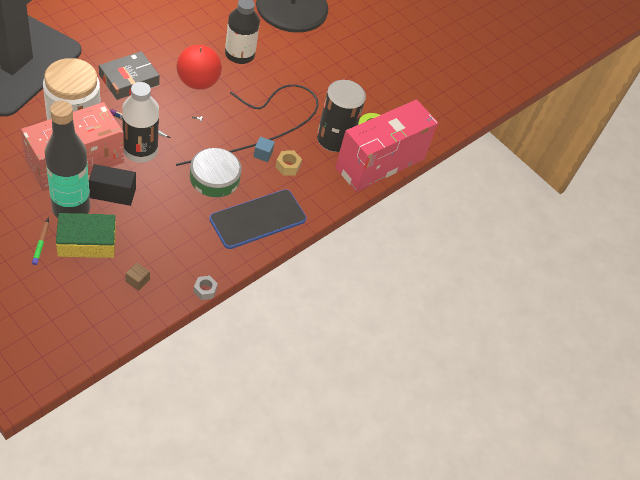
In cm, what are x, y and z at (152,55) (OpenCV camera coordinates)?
(-31.0, -34.2, 166.5)

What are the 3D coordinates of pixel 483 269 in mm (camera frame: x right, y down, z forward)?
(427, 77, 2350)

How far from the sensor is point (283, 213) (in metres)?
1.497

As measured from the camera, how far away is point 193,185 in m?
1.500

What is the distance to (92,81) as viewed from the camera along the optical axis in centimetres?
145.8

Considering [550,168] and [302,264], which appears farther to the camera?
[550,168]

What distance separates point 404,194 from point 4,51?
1215 mm

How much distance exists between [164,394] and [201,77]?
0.770 metres

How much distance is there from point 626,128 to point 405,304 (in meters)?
1.011

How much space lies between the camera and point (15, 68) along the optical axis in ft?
5.136

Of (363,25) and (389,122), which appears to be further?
(363,25)

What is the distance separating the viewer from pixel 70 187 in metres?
1.357

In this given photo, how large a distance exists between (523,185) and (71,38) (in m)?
1.384

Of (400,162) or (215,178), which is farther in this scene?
(400,162)

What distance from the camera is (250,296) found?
7.173 feet

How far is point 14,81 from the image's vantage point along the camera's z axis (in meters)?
1.561

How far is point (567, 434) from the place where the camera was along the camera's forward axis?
2.115 m

